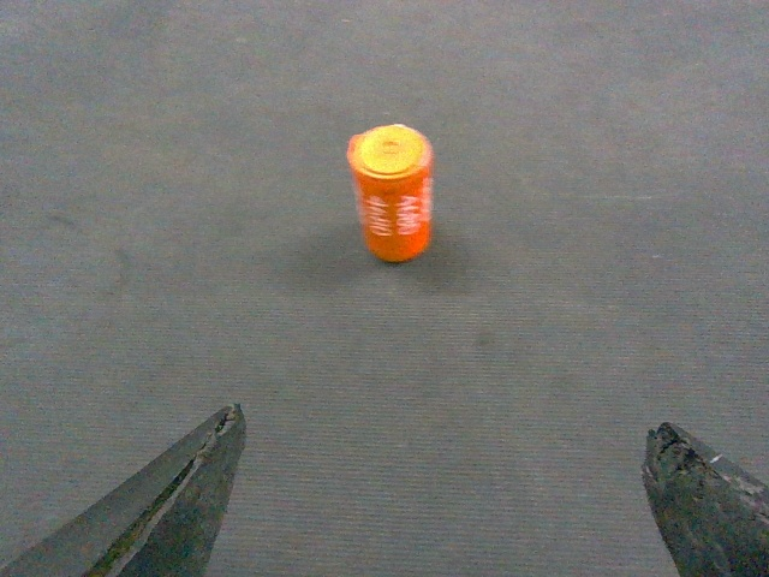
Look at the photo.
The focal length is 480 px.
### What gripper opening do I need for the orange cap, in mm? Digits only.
43

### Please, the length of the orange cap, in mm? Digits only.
84

